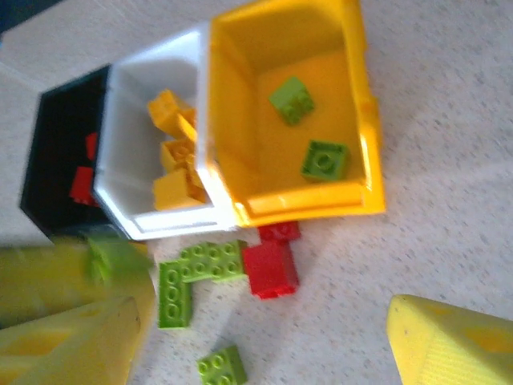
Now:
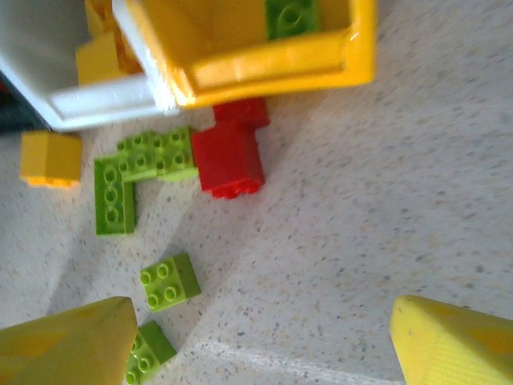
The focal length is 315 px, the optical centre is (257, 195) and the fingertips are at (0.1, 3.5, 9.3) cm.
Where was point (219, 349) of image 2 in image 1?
out of view
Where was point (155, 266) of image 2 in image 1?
[210, 357]
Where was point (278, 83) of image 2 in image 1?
[313, 212]
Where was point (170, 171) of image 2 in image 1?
[223, 276]
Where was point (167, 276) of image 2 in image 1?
[221, 366]
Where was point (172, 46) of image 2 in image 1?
[234, 184]
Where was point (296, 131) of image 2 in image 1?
[322, 245]
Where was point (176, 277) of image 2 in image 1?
[229, 367]
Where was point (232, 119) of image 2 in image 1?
[273, 237]
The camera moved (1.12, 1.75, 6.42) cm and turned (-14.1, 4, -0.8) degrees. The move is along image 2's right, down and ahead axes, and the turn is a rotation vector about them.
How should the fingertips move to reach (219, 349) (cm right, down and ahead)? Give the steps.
Match in image 1: out of view, so can't triangulate
Estimated depth ≈ 21.9 cm
Right of the camera = (x - centre x) · depth / focal length = (219 - 257) · 21.9 / 315 = -2.6 cm
Down from the camera = (y - centre y) · depth / focal length = (349 - 195) · 21.9 / 315 = 10.7 cm
Offset = (right, down, depth) - fingertips = (-2.6, 10.7, 21.9) - (0.1, 3.5, 9.3) = (-2.7, 7.2, 12.6) cm
Is that point where the fingertips would close? no
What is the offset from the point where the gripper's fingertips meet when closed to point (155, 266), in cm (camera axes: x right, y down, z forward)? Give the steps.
Match in image 1: (210, 357)
Lens distortion: small
Without the rotation = (210, 357) rotated by (14.1, -4, 0.8) degrees = (191, 269)
Shift in x = 191 - 155 = 36 px
Pixels from centre = 191 - 257 = -66 px
Depth = (focal length · move right - pixels from centre · move ahead) / shift = (315 · 1.12 - (-66) · 6.42) / 36 = (352.8 - (-423.72)) / 36 = 776.52 / 36 = 21.6 cm
Right of the camera = (x - centre x) · depth / focal length = (155 - 257) · 21.6 / 315 = -7.0 cm
Down from the camera = (y - centre y) · depth / focal length = (266 - 195) · 21.6 / 315 = 4.9 cm
Offset = (right, down, depth) - fingertips = (-7.0, 4.9, 21.6) - (0.1, 3.5, 9.3) = (-7.1, 1.4, 12.3) cm
Is that point where the fingertips would close? no
